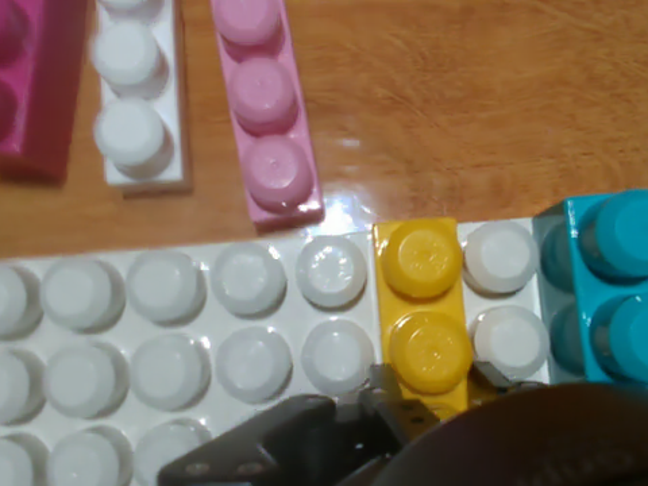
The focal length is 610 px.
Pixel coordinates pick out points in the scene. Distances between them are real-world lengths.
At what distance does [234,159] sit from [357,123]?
0.057m

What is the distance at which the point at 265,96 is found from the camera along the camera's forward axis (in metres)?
0.235

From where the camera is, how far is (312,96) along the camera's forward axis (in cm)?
27.3

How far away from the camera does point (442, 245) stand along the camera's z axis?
20.9 centimetres

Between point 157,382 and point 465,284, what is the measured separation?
12.1cm

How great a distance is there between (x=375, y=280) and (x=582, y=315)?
0.231 feet

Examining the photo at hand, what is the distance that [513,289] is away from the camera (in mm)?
224

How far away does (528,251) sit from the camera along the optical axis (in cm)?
22.2

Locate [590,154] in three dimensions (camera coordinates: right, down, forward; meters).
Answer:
(0.115, -0.038, 0.264)

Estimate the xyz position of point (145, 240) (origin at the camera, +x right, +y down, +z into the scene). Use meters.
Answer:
(-0.078, -0.001, 0.268)

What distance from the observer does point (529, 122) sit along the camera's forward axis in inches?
10.53

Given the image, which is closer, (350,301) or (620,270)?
(620,270)

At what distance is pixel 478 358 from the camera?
0.217 meters

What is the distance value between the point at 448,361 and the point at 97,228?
165 millimetres

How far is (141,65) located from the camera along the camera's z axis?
9.41 inches

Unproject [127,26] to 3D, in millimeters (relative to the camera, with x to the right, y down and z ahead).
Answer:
(-76, -84, 240)

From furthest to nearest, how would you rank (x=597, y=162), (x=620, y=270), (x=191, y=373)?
1. (x=597, y=162)
2. (x=191, y=373)
3. (x=620, y=270)

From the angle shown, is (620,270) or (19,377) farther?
(19,377)

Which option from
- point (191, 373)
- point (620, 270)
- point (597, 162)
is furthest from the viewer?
point (597, 162)

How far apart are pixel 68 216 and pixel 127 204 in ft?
0.087

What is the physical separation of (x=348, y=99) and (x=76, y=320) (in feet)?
0.477

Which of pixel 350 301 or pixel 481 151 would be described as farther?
pixel 481 151

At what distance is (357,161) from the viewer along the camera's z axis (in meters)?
0.268
